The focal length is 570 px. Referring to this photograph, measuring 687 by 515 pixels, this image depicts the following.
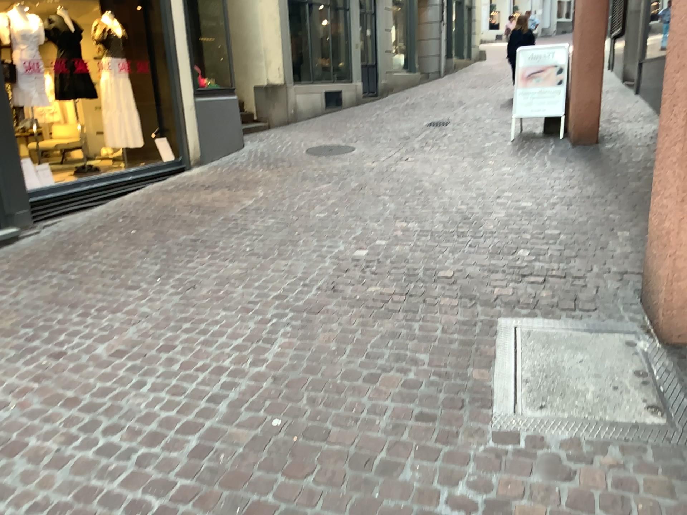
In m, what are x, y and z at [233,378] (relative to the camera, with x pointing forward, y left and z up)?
(2.73, 0.50, -0.58)

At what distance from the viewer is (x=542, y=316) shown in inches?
121

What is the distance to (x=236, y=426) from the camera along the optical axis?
2361 millimetres

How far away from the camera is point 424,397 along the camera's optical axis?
2455mm

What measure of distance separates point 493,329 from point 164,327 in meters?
1.87

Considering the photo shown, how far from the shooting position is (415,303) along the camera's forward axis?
3.35 meters

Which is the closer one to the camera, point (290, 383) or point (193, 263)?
point (290, 383)

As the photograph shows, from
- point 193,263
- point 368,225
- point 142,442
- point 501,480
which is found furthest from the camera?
point 368,225

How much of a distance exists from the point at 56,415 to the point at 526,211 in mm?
3738

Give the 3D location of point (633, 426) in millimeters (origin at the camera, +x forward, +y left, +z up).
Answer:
(2156, -1118, -638)

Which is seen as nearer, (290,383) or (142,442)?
(142,442)

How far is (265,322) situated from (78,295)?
149cm

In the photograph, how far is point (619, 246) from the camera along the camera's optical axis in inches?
152

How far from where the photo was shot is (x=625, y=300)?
124 inches

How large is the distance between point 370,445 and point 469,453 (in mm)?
369

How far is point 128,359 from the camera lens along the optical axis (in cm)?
300

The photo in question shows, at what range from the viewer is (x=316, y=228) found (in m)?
4.92

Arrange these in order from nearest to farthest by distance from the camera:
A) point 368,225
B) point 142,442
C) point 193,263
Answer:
point 142,442, point 193,263, point 368,225

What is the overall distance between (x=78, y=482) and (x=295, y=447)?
32.1 inches

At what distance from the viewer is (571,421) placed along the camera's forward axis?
2217 mm

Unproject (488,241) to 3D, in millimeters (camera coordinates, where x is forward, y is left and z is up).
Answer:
(4180, -1105, 120)

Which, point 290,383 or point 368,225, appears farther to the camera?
point 368,225

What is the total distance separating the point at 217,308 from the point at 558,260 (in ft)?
7.30
